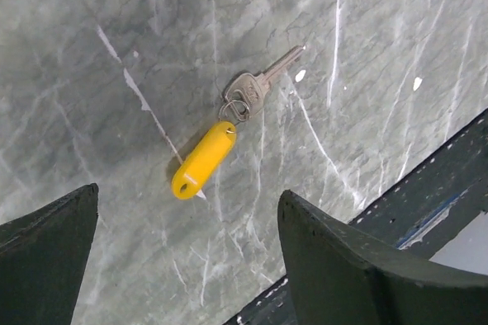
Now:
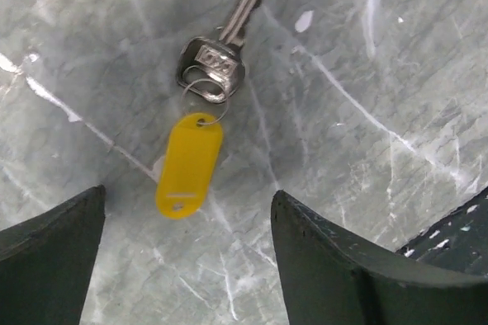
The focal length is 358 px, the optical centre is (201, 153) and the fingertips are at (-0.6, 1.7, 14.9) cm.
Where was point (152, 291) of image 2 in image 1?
[147, 272]
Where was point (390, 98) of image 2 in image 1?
[332, 135]
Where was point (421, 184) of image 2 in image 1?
[337, 199]
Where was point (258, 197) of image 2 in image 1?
[245, 194]
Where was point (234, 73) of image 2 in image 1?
[259, 102]
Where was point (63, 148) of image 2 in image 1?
[128, 130]
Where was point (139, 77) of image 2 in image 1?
[199, 87]
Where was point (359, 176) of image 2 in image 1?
[306, 187]
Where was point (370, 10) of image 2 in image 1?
[332, 78]
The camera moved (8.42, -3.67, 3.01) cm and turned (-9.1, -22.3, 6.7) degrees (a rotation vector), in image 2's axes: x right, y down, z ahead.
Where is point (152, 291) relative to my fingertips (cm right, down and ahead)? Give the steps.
In image 1: (147, 272)
Lens distortion: small
Without the rotation = (147, 272) rotated by (9.1, 22.3, -6.7) degrees = (299, 210)
Parallax in x = 299 - 152 = 147 px
Pixels from centre = 299 - 201 = 98 px
Depth = (focal length · move right - pixels from centre · move ahead) / parallax = (358 · 8.42 - 98 · 3.01) / 147 = (3014.36 - 294.98) / 147 = 2719.38 / 147 = 18.5 cm
Right of the camera = (x - centre x) · depth / focal length = (152 - 201) · 18.5 / 358 = -2.5 cm
Down from the camera = (y - centre y) · depth / focal length = (291 - 153) · 18.5 / 358 = 7.1 cm
From the fingertips = (right, down, depth) - fingertips = (-2.5, 7.1, 18.5) - (-0.6, 1.7, 14.9) = (-1.9, 5.4, 3.6) cm
Between the fingers? no
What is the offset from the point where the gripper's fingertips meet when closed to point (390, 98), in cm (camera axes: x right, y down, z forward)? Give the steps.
In image 1: (332, 135)
Lens distortion: small
Without the rotation = (332, 135) rotated by (9.1, 22.3, -6.7) degrees = (527, 33)
Parallax in x = 527 - 390 = 137 px
Pixels from centre = 527 - 201 = 326 px
Depth = (focal length · move right - pixels from centre · move ahead) / parallax = (358 · 8.42 - 326 · 3.01) / 137 = (3014.36 - 981.26) / 137 = 2033.1 / 137 = 14.8 cm
Right of the camera = (x - centre x) · depth / focal length = (390 - 201) · 14.8 / 358 = 7.8 cm
Down from the camera = (y - centre y) · depth / focal length = (98 - 153) · 14.8 / 358 = -2.3 cm
From the fingertips = (right, down, depth) - fingertips = (7.8, -2.3, 14.8) - (-0.6, 1.7, 14.9) = (8.4, -4.0, -0.1) cm
Between the fingers? no
